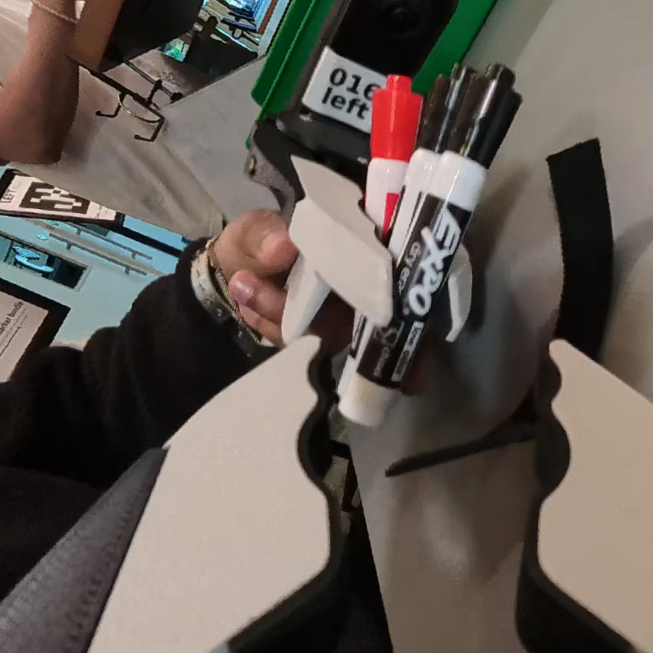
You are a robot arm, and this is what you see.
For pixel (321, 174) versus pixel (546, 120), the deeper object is pixel (546, 120).
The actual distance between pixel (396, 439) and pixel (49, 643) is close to 22 centimetres.
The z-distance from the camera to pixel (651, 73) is 21 centimetres.
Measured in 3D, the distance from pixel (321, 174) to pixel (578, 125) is 12 centimetres.
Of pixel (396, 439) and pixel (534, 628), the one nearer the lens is pixel (534, 628).
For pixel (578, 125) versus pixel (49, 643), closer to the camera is pixel (49, 643).
